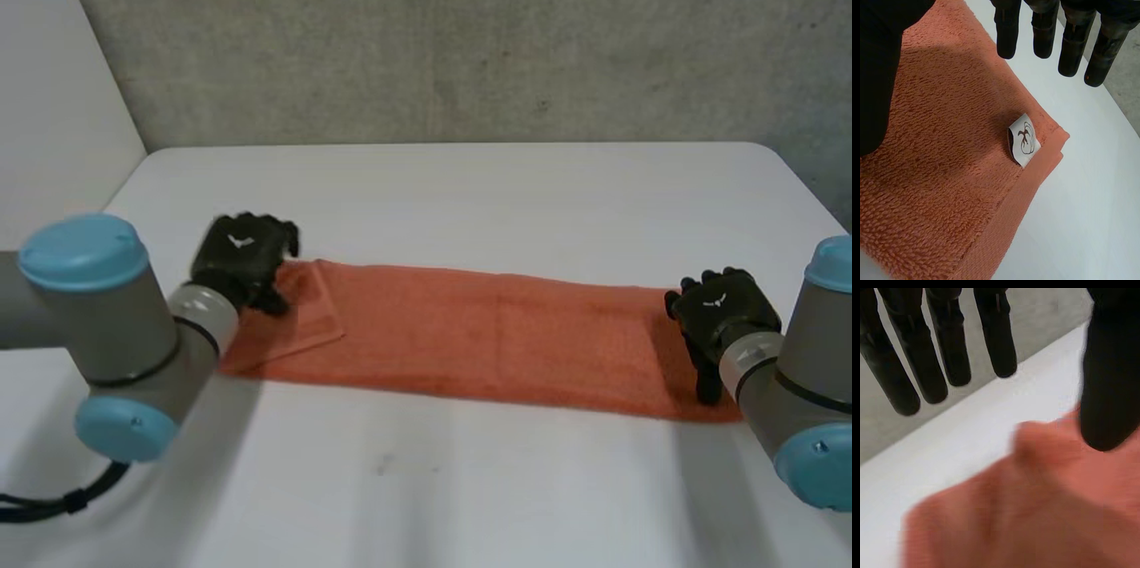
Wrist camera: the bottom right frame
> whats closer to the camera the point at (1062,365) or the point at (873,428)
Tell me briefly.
The point at (1062,365), it seems.
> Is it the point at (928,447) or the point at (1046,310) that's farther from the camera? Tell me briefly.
The point at (1046,310) sits farther back.
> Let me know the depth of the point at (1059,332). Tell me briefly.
Roughly 68.7 centimetres.
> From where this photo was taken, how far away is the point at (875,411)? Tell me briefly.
About 55.5 centimetres.
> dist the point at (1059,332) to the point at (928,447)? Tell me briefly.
Somewhere around 44.4 centimetres.
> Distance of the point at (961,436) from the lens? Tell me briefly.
Estimated at 41.5 centimetres.
